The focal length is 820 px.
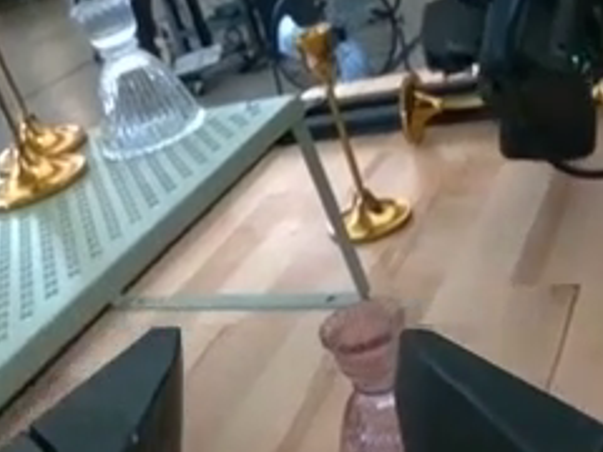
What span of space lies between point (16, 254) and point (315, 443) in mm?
186

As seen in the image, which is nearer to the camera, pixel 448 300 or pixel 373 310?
pixel 373 310

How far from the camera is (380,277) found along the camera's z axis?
1.892ft

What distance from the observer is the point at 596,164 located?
0.632 meters

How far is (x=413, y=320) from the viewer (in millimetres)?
518

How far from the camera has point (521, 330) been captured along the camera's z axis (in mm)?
479

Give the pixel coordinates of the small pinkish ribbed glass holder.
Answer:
(370, 420)

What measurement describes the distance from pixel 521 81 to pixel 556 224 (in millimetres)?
123

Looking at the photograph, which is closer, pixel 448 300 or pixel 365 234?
pixel 448 300

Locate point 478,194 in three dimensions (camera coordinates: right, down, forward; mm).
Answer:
(134, -24, 643)

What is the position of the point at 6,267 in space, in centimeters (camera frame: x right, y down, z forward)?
(-14.4, 2.0, 38.4)

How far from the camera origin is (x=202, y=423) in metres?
0.483

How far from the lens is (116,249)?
0.360 metres

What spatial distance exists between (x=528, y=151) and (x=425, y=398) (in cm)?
50.5

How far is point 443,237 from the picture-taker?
0.602m

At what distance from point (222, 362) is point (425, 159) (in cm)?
29.4

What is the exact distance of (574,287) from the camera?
503 mm
